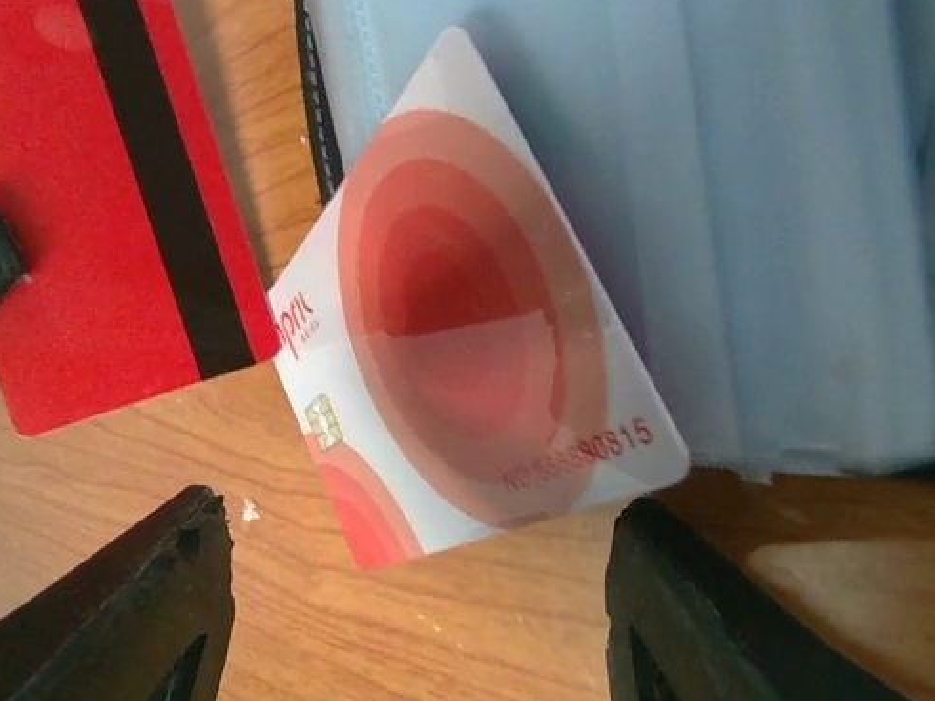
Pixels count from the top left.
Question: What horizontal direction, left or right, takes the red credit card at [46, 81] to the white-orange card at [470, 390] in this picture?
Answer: right

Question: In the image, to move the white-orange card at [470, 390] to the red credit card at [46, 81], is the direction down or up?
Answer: up

